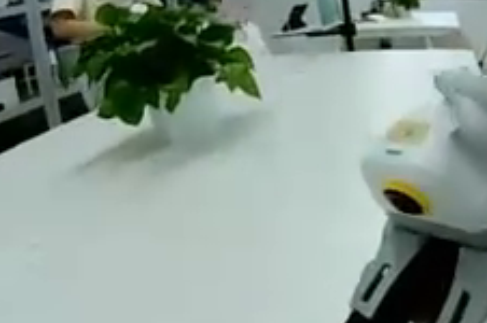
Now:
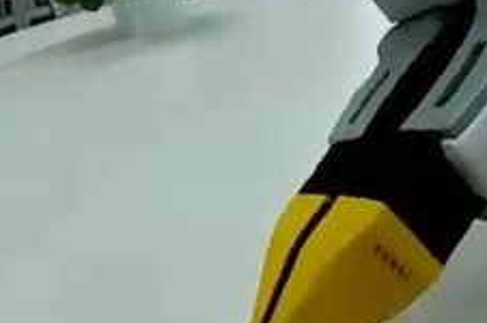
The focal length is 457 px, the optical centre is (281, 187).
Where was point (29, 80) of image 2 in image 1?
[89, 203]
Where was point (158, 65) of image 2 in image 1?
[205, 188]
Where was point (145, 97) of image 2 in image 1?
[202, 232]
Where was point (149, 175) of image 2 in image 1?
[225, 319]
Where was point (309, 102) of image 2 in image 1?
[339, 231]
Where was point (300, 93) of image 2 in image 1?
[332, 221]
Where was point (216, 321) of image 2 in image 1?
out of view
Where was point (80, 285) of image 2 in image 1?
out of view
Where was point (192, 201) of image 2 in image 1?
out of view
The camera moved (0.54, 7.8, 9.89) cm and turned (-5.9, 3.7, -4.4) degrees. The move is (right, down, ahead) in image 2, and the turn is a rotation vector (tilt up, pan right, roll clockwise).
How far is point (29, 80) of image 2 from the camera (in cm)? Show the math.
In image 1: (89, 203)
Lens distortion: too large to triangulate
Estimated depth ≈ 53.8 cm
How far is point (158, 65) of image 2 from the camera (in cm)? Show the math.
In image 1: (205, 188)
Lens distortion: too large to triangulate
Estimated depth ≈ 55.1 cm
